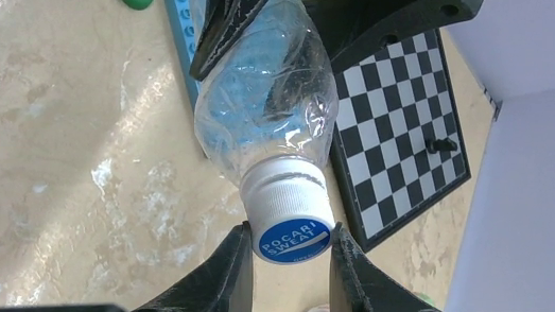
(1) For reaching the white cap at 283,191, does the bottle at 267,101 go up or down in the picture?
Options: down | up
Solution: down
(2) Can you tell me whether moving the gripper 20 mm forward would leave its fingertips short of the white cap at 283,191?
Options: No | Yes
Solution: No
